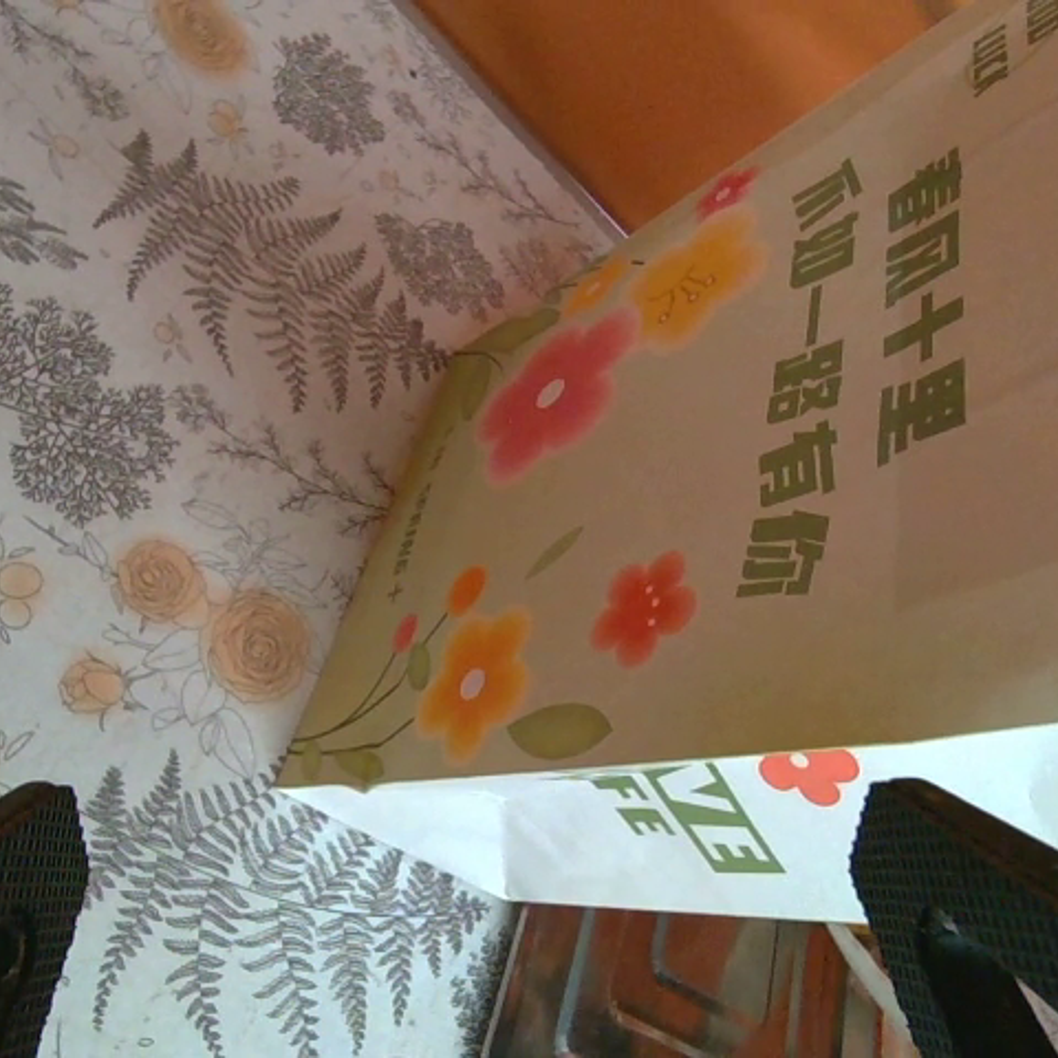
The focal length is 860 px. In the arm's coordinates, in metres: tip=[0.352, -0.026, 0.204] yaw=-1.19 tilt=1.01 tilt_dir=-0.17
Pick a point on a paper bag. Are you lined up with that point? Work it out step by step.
Paper bag: at (799, 483)
Going straight down, the gripper lands at: (23, 832)
Gap right in the picture ≈ 0.094 m
Gap up in the picture ≈ 0.067 m
Picture right, in the arm's axes = (cos(yaw), sin(yaw)) = (cos(-1.19), sin(-1.19)) = (0.372, -0.928)
Picture up, in the arm's axes = (-sin(yaw), cos(yaw)) = (0.928, 0.372)
Move = gap right × picture right + gap up × picture up = 0.094 × (0.372, -0.928) + 0.067 × (0.928, 0.372) = (0.097, -0.062) m
Target = tip + move = (0.352, -0.026) + (0.097, -0.062) = (0.449, -0.088) m
Length of the move = √(0.097² + (-0.062)²) = 0.115 m
Lined up (within 0.02 m)? 0.115 ≥ 0.02, so no
